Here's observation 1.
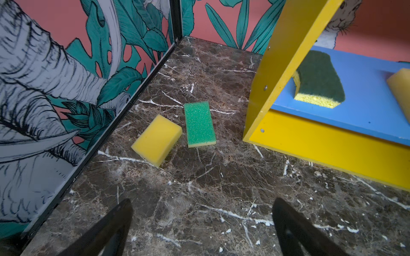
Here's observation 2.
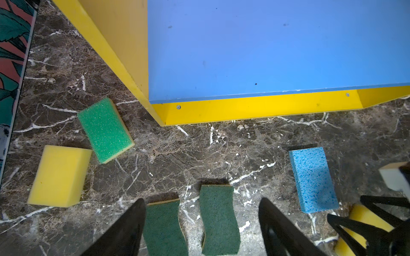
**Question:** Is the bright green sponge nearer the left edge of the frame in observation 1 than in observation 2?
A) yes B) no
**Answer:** B)

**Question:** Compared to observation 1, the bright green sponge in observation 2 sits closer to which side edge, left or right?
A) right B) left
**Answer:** B)

